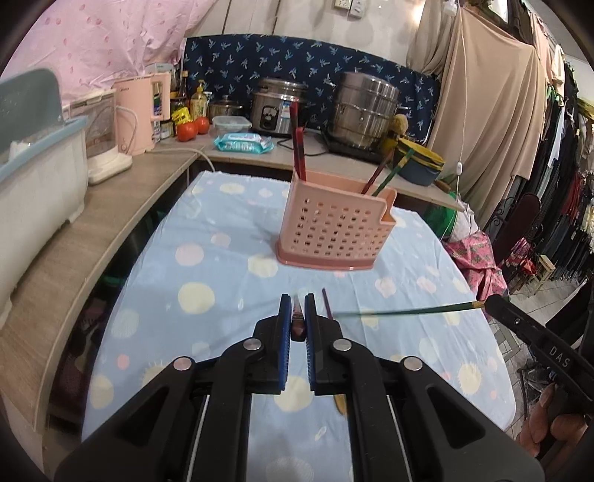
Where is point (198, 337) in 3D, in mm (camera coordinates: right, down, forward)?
(-123, 120, 245)

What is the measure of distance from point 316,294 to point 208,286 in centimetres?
16.2

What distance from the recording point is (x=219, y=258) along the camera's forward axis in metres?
0.351

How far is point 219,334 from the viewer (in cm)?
25.7

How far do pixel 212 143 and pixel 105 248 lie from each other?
0.613 metres

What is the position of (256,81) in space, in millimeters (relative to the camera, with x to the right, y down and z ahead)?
(-219, -843, 981)

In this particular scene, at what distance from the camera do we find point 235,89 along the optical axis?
101.2cm

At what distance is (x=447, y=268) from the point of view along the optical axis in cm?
47.5

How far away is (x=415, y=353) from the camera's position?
284 mm

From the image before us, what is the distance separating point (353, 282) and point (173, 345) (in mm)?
294

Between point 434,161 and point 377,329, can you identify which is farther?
point 434,161

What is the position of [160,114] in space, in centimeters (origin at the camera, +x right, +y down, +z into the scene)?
(-41.6, -38.2, 52.0)

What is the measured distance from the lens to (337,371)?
67 millimetres

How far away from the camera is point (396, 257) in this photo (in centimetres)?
45.8

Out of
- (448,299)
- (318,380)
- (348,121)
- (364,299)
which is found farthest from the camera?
(348,121)

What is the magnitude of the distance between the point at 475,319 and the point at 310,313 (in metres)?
0.473

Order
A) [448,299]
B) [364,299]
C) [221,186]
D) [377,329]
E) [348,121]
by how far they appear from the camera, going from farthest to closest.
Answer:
1. [348,121]
2. [221,186]
3. [448,299]
4. [364,299]
5. [377,329]

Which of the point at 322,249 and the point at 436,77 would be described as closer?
the point at 322,249

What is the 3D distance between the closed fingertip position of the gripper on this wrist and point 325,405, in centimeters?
18.0

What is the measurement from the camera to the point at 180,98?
2.573ft

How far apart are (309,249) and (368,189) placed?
0.144 metres

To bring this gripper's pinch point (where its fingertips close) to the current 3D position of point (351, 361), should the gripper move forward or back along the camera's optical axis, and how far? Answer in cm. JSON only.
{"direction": "back", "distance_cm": 6.5}

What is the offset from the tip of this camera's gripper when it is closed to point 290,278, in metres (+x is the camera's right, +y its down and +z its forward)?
(-0.010, 0.025, 0.224)

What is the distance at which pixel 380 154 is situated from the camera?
91.7 cm

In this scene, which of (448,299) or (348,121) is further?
(348,121)

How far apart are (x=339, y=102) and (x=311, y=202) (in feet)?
2.394

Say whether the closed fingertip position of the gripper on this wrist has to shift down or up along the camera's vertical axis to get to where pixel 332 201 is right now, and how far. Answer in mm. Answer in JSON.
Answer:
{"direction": "up", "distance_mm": 89}
